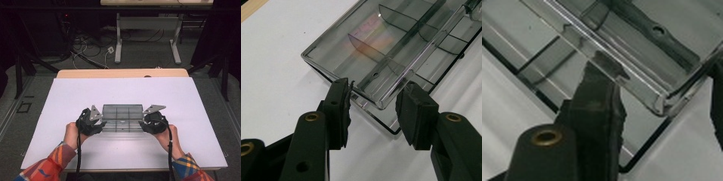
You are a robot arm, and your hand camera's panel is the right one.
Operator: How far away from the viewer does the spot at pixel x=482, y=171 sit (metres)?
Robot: Roughly 0.16 metres
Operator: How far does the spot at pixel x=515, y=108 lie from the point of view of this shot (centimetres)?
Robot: Roughly 17 centimetres
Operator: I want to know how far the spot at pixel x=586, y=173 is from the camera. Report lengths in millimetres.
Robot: Roughly 81 millimetres
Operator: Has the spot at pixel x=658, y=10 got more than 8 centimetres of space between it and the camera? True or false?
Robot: True
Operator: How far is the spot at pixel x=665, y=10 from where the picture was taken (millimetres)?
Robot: Roughly 192 millimetres
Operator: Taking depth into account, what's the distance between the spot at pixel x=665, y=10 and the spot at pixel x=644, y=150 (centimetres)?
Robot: Roughly 8 centimetres
